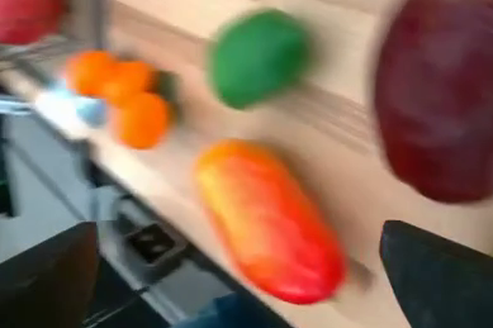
As the image shows it, is the dark red apple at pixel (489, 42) left or right of the green fruit at pixel (261, 50)?
[A] left [B] right
Answer:
B
Check this for me: is the green fruit at pixel (261, 50) wider than 5 inches?
[A] Yes [B] No
Answer:
B
which direction in depth does the green fruit at pixel (261, 50) travel to get to the dark red apple: farther from the camera or closer to it?
[A] farther [B] closer
Answer:
B
